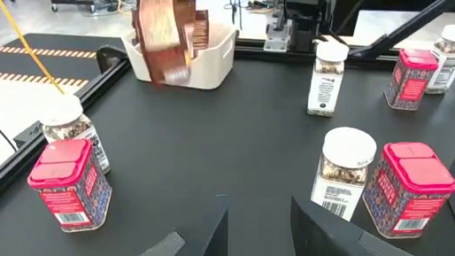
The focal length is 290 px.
Question: Does the pink box located at column 412, row 184 have to be shifted right or left in the frame to come in line with the gripper?
Answer: Left.

Question: Which way, up or down in the image, would the pink box located at column 412, row 184 have to slide to end up at the brown packet located at column 164, row 16?
Answer: Up.

Question: If the robot picked up the brown packet located at column 164, row 16, which horizontal direction would it need to carry it to reach the pink box located at column 412, row 184?
Answer: Right.

